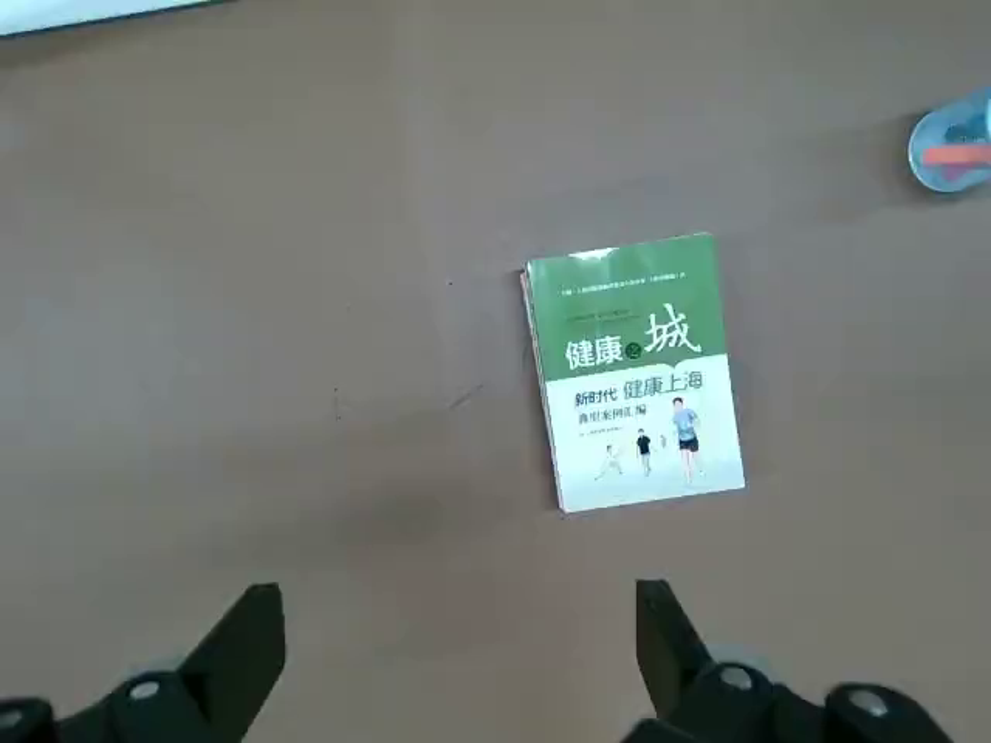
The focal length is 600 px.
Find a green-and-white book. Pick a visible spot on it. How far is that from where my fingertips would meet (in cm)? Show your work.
Where the fingertips would meet: pixel (464, 584), depth ≈ 15.6 cm
Green-and-white book: pixel (635, 372), depth ≈ 55.9 cm
Ahead = object depth - fingertip depth = 55.9 - 15.6 = 40.3 cm
Right of the fingertips ≈ 13.7 cm
Down from the fingertips ≈ -5.6 cm
Total distance = sqrt(ahead^2 + right^2 + down^2) = sqrt(40.3^2 + 13.7^2 + (-5.6)^2) = 42.9 cm
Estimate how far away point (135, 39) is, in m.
0.578
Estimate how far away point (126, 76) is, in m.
0.581
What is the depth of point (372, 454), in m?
0.606
